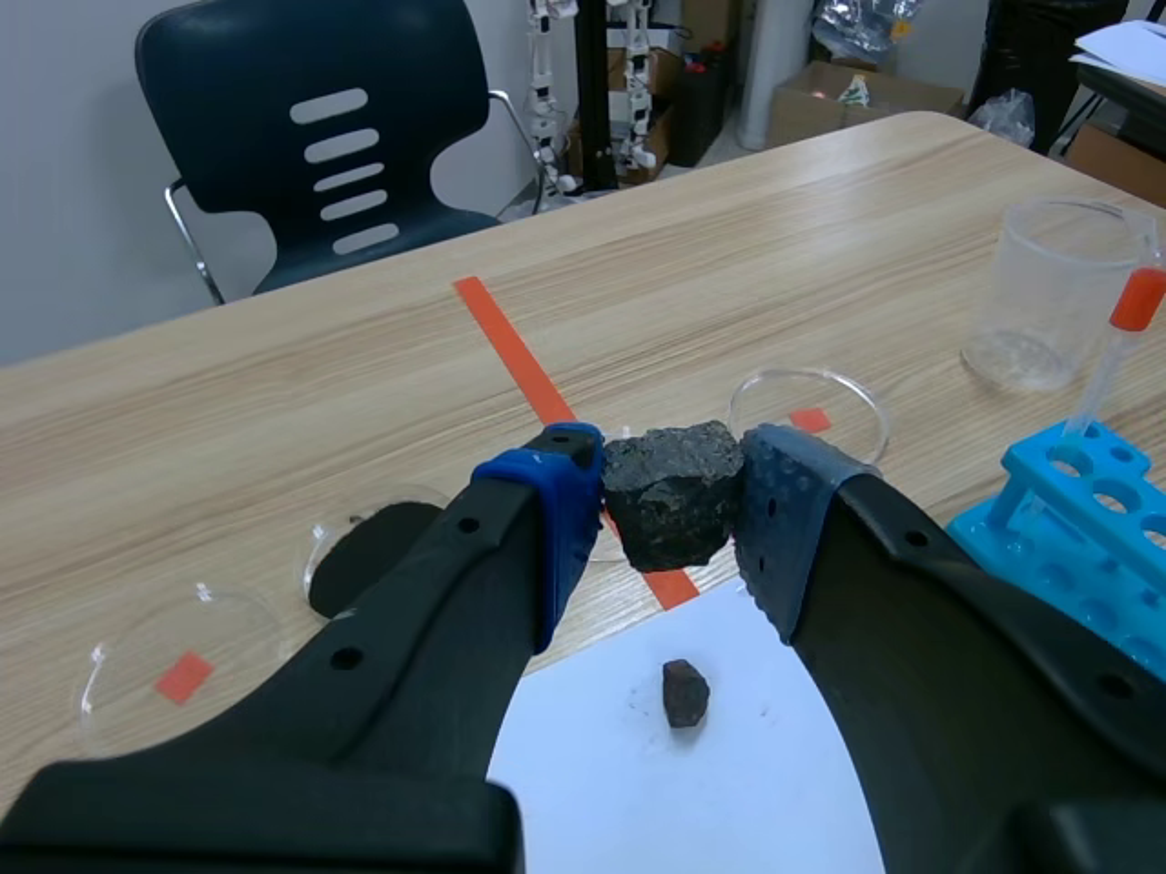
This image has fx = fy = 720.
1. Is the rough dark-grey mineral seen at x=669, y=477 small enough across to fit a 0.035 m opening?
Yes.
